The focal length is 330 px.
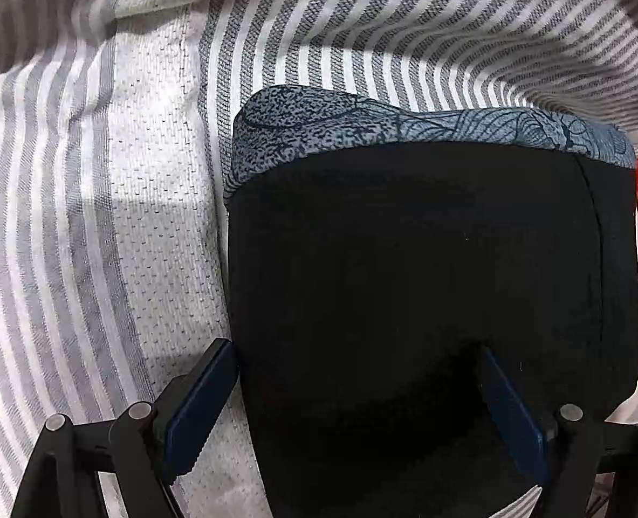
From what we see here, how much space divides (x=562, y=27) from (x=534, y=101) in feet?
0.385

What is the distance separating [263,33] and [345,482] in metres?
0.206

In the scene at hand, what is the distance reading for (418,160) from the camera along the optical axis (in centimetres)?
10.4

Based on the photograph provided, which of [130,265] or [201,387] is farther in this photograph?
[130,265]

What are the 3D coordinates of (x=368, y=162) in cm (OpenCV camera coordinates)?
(1.5, -3.0, 10.1)

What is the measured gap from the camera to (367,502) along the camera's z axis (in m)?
0.094

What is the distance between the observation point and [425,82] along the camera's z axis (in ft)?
0.614

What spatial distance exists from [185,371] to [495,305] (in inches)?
5.10

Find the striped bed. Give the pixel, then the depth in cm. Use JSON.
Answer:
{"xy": [82, 206], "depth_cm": 11.5}

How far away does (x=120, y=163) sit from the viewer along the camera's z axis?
12.4 cm

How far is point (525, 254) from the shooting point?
11.1 cm

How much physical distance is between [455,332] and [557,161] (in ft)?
0.324

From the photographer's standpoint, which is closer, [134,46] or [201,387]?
[201,387]

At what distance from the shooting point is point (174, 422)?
0.229 feet

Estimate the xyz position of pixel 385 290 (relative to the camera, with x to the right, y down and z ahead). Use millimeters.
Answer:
(20, 10, 100)

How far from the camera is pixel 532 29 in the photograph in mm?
131

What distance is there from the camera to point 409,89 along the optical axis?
0.598ft

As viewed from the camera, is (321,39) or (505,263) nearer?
(505,263)
